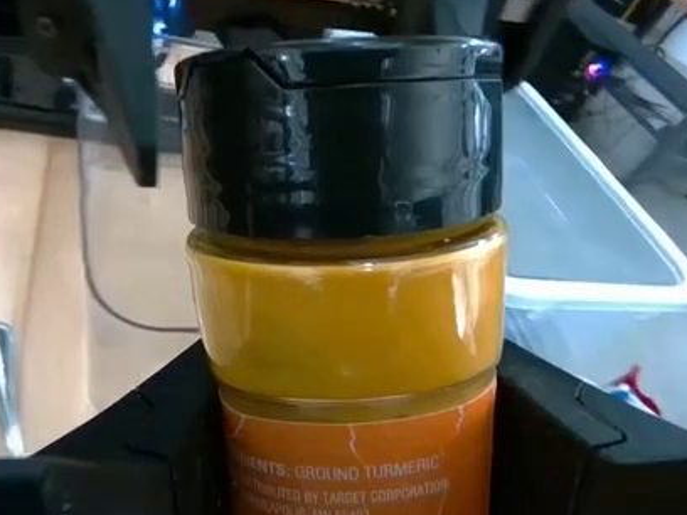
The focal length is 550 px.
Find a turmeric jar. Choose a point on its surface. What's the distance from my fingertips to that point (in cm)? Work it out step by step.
Where the fingertips would meet: at (353, 346), depth ≈ 10.9 cm
Turmeric jar: at (346, 243), depth ≈ 6.4 cm
Forward = object depth - fingertip depth = 6.4 - 10.9 = -4.5 cm
Right of the fingertips ≈ -0.5 cm
Down from the fingertips ≈ -2.0 cm
Distance = sqrt(forward^2 + right^2 + down^2) = sqrt((-4.5)^2 + (-0.5)^2 + (-2.0)^2) = 4.9 cm
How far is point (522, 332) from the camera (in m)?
0.269
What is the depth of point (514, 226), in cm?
44.6
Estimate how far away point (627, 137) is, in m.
3.227
